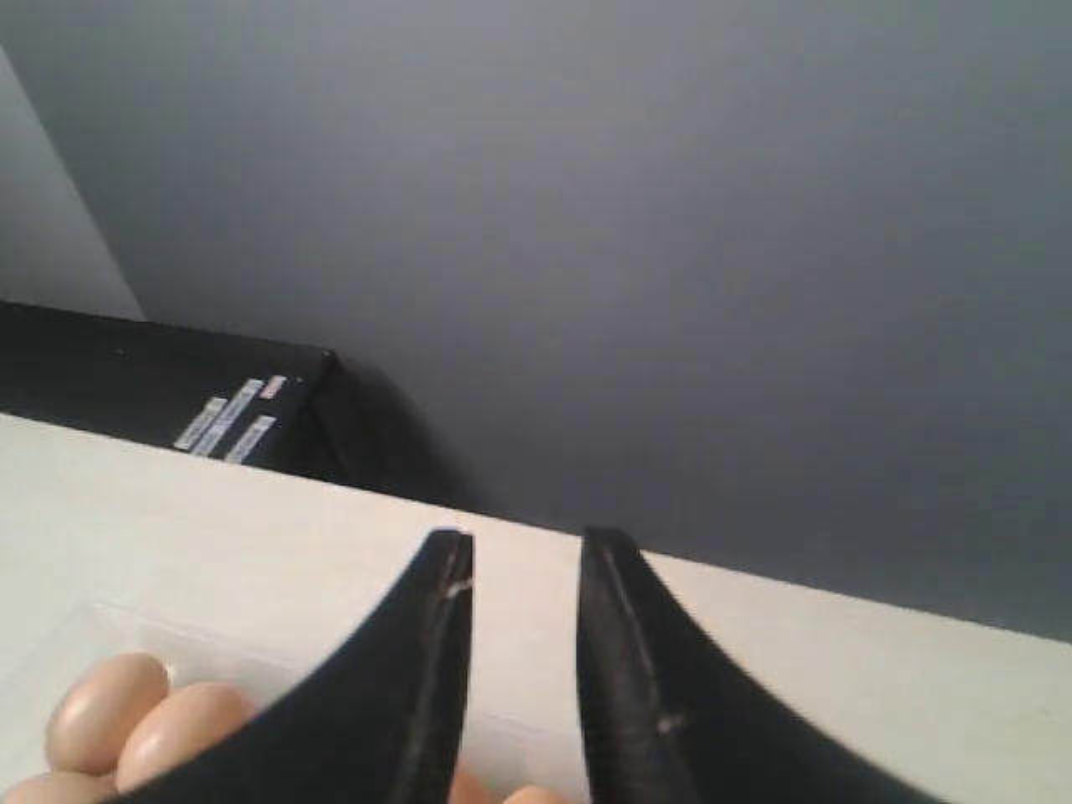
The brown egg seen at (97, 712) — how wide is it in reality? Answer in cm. 3.4 cm
